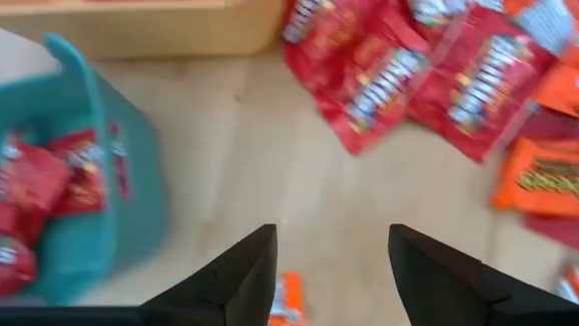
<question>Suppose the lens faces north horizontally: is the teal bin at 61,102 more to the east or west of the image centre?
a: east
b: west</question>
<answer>b</answer>
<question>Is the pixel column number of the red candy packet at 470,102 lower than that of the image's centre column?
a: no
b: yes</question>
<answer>a</answer>
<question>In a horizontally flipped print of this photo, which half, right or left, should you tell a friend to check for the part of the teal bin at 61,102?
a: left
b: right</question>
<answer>b</answer>
